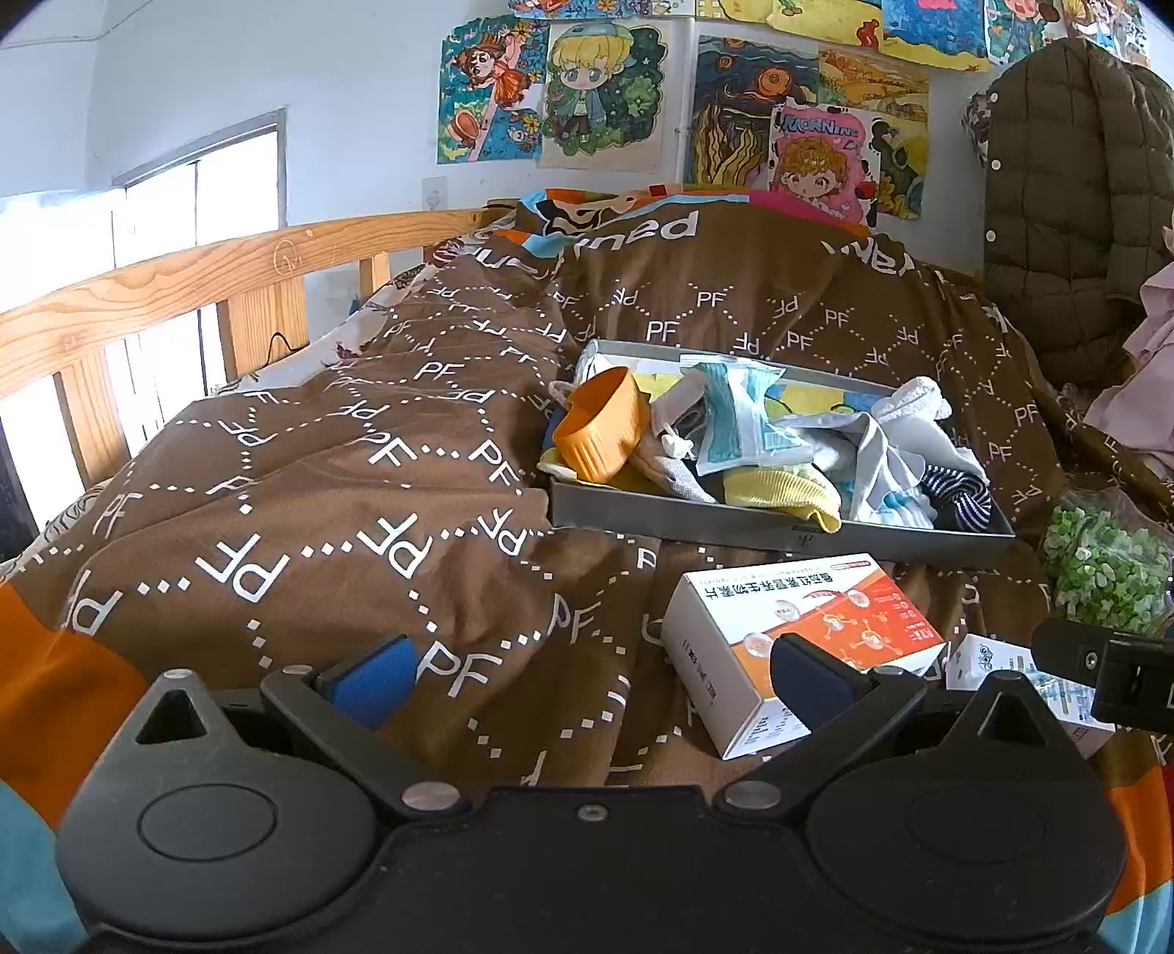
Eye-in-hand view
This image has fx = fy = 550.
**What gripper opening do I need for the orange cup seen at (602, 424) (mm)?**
52 millimetres

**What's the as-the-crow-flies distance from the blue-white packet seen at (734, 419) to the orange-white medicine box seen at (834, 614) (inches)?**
5.7 inches

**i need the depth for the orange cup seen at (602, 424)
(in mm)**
332 millimetres

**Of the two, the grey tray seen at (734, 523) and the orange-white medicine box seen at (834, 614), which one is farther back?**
the grey tray

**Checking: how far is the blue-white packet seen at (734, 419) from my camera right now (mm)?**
334 millimetres

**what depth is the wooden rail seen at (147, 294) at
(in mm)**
289 millimetres

